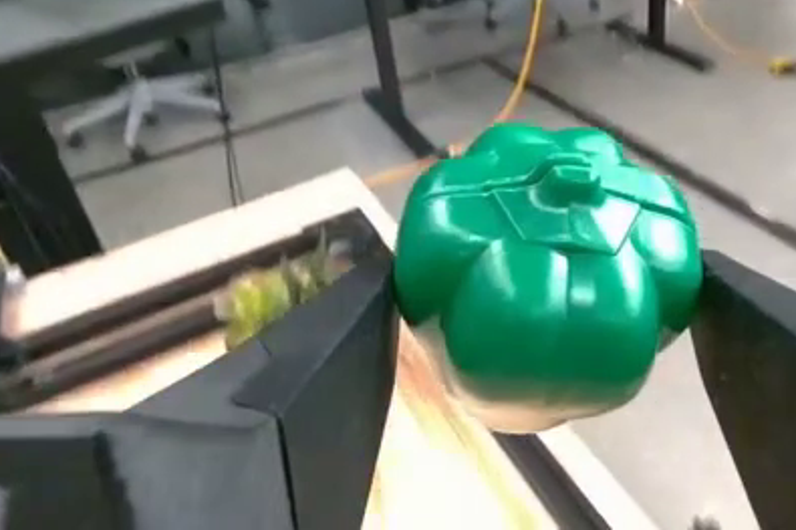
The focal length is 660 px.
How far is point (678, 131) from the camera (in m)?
2.609
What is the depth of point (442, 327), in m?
0.093
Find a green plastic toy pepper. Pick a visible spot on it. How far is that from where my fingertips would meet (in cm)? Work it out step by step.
Where the fingertips would meet: at (554, 281), depth ≈ 10.9 cm
Green plastic toy pepper: at (547, 271), depth ≈ 8.8 cm
Ahead = object depth - fingertip depth = 8.8 - 10.9 = -2.1 cm
Right of the fingertips ≈ -0.3 cm
Down from the fingertips ≈ -0.5 cm
Distance = √(ahead² + right² + down²) = √((-2.1)² + (-0.3)² + (-0.5)²) = 2.2 cm
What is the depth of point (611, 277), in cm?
8.8
